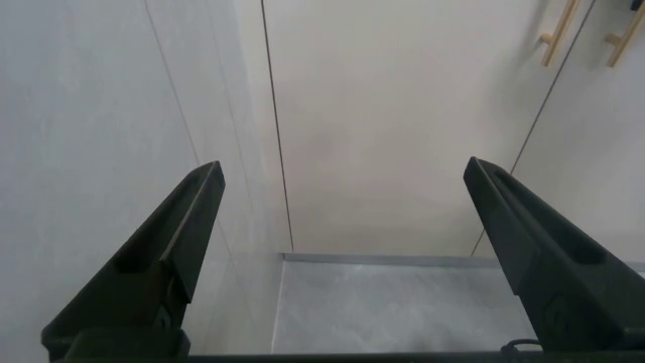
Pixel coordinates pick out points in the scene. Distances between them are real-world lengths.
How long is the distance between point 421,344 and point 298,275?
1.039 ft

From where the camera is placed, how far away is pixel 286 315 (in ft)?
2.449

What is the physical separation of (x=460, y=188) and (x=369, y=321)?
0.362 meters

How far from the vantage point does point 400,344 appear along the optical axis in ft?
2.343

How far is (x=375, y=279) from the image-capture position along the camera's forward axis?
807 millimetres

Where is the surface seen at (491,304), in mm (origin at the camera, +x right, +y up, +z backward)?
(401, -280, -773)

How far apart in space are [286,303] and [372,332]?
20.4 centimetres

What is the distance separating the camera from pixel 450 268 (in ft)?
2.722

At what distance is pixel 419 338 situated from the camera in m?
0.723

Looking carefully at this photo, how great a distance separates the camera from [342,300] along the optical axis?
30.35 inches

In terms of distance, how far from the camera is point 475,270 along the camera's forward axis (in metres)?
0.826

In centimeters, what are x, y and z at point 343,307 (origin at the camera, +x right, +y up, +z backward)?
(5.0, -28.1, -76.2)

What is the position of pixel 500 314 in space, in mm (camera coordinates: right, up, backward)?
(415, -298, -758)

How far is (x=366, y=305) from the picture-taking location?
2.516 feet

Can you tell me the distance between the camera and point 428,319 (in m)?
0.749

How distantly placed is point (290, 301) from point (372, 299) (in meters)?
0.192
